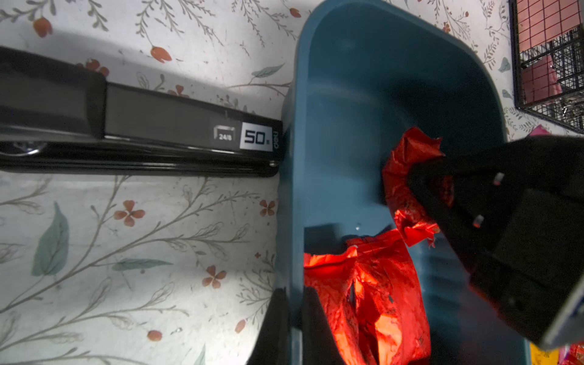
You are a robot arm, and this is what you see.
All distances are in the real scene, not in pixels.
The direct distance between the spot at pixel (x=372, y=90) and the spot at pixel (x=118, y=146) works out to 182 millimeters.
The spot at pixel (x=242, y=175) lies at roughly 142 millimeters from the camera.
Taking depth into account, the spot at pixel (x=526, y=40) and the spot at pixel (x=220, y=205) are 434 millimeters apart.
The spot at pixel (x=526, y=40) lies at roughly 274 millimeters from the camera.
